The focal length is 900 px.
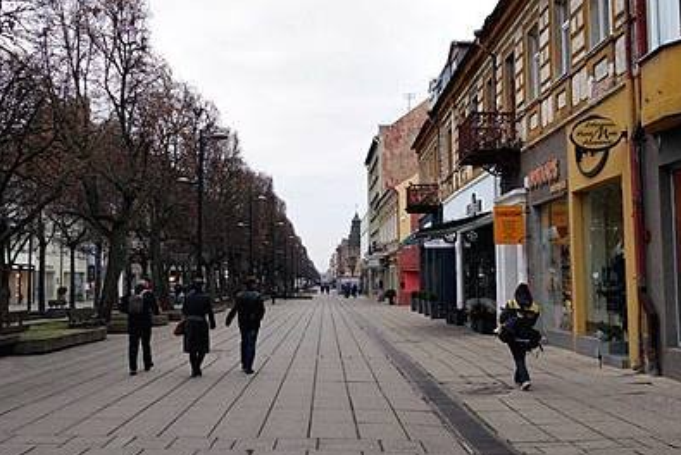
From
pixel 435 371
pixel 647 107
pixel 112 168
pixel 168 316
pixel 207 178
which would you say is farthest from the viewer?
pixel 207 178

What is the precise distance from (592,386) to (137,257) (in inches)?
1379

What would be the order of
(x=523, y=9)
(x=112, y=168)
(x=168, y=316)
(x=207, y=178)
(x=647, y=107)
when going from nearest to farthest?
(x=647, y=107) < (x=523, y=9) < (x=112, y=168) < (x=168, y=316) < (x=207, y=178)

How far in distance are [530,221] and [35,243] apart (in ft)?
157

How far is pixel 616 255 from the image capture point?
16.7 m

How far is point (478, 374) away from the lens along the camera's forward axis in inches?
633

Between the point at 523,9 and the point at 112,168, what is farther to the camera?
the point at 112,168

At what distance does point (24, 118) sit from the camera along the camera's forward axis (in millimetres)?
20286

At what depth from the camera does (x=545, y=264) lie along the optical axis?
72.5ft

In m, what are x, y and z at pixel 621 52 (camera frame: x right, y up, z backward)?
(4.90, 3.05, -15.67)

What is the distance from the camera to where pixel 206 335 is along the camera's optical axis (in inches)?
620

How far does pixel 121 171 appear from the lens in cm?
3085

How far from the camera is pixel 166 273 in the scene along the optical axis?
5244cm

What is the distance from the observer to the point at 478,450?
9.01 m

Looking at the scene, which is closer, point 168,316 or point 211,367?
point 211,367

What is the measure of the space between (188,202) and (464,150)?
2053 centimetres

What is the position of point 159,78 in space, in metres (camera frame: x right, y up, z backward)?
(-6.95, 5.73, -34.12)

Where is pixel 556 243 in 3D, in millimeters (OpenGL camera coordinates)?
(4989, -376, -20899)

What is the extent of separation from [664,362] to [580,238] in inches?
202

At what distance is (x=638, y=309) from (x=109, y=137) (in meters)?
21.2

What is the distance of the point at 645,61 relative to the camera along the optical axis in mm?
14133

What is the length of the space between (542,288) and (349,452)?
14.7 metres

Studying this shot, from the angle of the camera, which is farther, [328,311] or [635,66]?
[328,311]
